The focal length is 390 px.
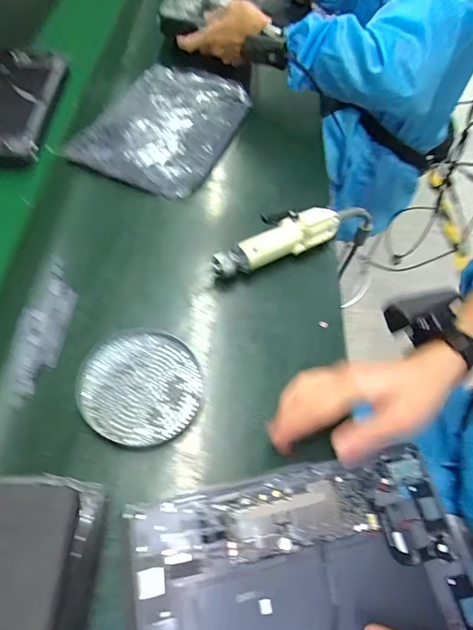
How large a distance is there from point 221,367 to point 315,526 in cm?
16.7

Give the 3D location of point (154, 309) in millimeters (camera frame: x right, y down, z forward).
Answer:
(-91, -6, 430)

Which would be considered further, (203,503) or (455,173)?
(455,173)

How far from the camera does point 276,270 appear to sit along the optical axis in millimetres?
469

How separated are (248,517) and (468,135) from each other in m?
0.854

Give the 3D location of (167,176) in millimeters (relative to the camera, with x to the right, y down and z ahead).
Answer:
(-91, -180, 504)

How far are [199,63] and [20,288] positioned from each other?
474 mm

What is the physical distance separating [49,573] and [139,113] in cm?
52.0

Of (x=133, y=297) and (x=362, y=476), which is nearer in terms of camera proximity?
(x=362, y=476)

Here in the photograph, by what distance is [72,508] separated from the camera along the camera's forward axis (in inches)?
9.81

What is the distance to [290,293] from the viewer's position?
0.459 m

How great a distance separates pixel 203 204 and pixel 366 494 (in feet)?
1.274

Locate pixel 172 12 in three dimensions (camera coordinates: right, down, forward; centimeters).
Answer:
(-9.9, -46.8, 59.7)

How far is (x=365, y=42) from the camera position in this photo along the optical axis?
48.4cm

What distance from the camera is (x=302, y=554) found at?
1.001 ft

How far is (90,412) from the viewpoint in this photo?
0.360 metres

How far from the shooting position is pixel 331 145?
0.766 metres

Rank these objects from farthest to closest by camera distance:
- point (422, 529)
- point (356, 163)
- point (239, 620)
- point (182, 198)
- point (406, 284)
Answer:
point (406, 284) → point (356, 163) → point (182, 198) → point (422, 529) → point (239, 620)

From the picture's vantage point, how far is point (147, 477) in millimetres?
344

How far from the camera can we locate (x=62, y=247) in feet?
1.488

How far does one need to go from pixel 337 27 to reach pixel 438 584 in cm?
62.7

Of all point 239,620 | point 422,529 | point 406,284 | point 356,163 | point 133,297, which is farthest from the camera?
point 406,284

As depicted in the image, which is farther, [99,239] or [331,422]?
[99,239]
